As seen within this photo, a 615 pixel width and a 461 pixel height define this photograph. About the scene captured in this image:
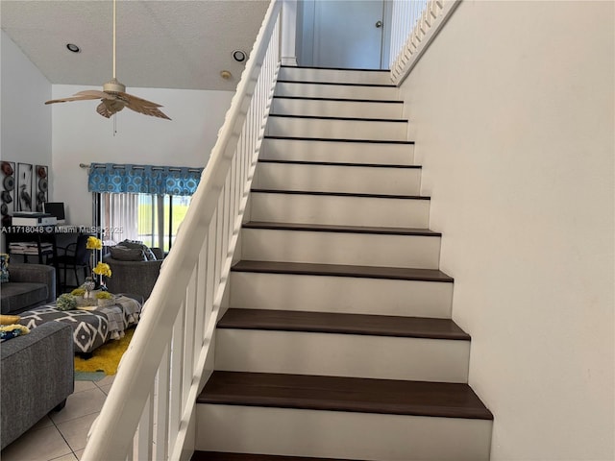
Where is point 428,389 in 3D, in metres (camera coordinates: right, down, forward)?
(0.43, 0.57, 1.50)

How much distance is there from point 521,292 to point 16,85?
23.5 ft

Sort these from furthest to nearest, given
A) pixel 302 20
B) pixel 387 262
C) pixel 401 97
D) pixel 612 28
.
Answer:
pixel 302 20
pixel 401 97
pixel 387 262
pixel 612 28

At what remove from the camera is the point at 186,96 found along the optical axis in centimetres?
688

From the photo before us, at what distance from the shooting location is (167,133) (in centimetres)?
687

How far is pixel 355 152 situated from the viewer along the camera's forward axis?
107 inches

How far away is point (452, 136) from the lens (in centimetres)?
190

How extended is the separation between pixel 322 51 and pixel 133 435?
17.1 feet

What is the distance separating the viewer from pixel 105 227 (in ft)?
22.9

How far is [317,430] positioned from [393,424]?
248 millimetres

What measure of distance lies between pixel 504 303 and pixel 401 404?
0.46 metres

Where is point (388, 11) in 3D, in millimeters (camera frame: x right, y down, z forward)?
(1003, -2712, 5188)

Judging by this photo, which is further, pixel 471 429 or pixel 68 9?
pixel 68 9

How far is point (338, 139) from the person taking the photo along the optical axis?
273 centimetres

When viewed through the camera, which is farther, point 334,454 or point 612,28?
point 334,454

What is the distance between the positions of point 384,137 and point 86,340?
3.03 m

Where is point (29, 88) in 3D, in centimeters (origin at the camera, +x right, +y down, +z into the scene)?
(-419, -214, 633)

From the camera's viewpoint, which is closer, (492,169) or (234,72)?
(492,169)

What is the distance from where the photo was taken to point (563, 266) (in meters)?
0.99

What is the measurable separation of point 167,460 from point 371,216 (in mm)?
1496

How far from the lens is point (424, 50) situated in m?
2.50

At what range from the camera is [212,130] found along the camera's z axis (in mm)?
6867

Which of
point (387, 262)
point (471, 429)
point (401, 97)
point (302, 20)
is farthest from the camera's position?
point (302, 20)
